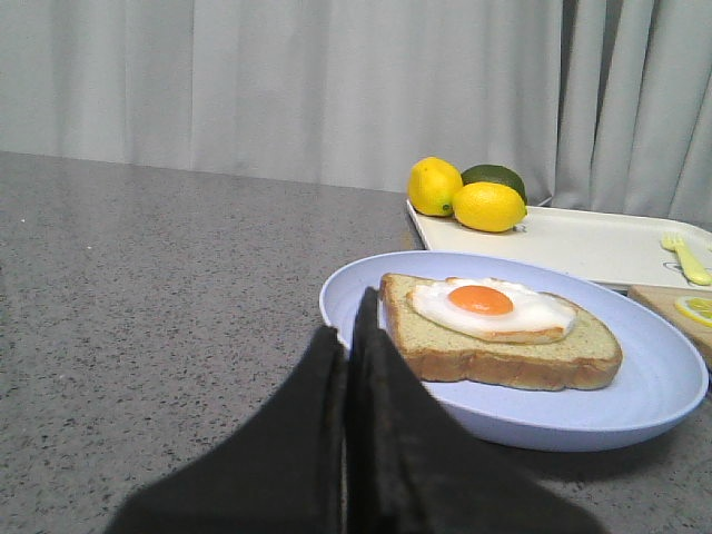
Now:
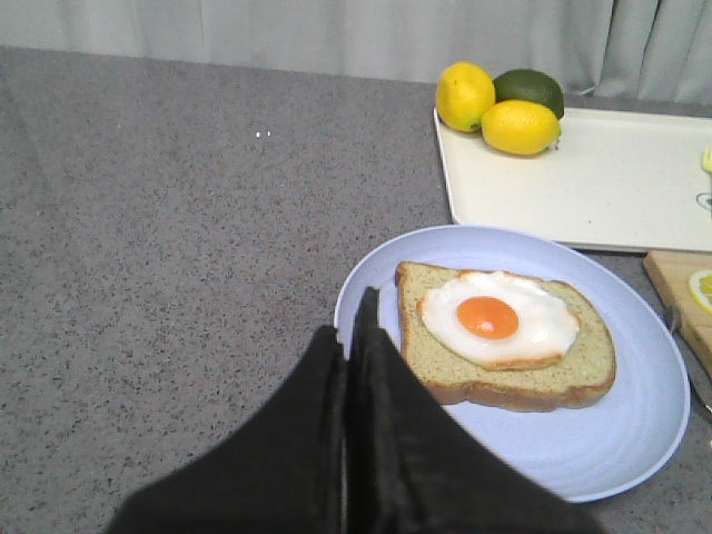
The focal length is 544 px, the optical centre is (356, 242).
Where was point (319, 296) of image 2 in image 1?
[300, 309]
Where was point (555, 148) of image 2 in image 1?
[522, 230]
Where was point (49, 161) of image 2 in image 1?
[23, 215]
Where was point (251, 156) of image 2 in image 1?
[231, 221]
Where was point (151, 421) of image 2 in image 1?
[103, 390]
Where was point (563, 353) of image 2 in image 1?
[564, 329]
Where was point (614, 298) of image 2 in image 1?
[605, 306]
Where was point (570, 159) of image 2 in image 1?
[538, 237]
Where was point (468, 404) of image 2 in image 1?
[469, 383]
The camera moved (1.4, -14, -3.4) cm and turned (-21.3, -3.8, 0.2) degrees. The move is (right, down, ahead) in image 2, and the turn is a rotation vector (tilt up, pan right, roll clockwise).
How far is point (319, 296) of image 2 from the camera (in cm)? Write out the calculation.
Match in image 1: (300, 309)
Lens distortion: small
Corrected for the turn = (300, 309) rotated by (21.3, 3.8, -0.2) degrees = (336, 104)
Disparity in y = 104 - 296 = -192 px
Pixels from centre = 104 - 242 = -138 px
Depth = (focal length · move down - pixels from centre · move ahead) / disparity = (544 · (-14) - (-138) · (-3.4)) / (-192) = (-7616 - 469.2) / (-192) = -8085.2 / (-192) = 42.1 cm
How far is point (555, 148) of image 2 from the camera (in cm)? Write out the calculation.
Match in image 1: (522, 230)
Lens distortion: small
Corrected for the turn = (522, 230) rotated by (21.3, 3.8, -0.2) degrees = (578, 12)
Disparity in y = 12 - 148 = -136 px
Pixels from centre = 12 - 242 = -230 px
Depth = (focal length · move down - pixels from centre · move ahead) / disparity = (544 · (-14) - (-230) · (-3.4)) / (-136) = (-7616 - 782) / (-136) = -8398 / (-136) = 61.8 cm
